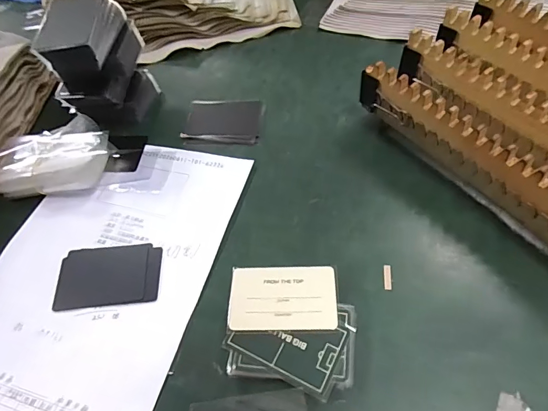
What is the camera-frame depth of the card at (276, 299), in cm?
33.1
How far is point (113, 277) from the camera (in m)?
0.378
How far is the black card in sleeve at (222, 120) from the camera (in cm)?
47.6
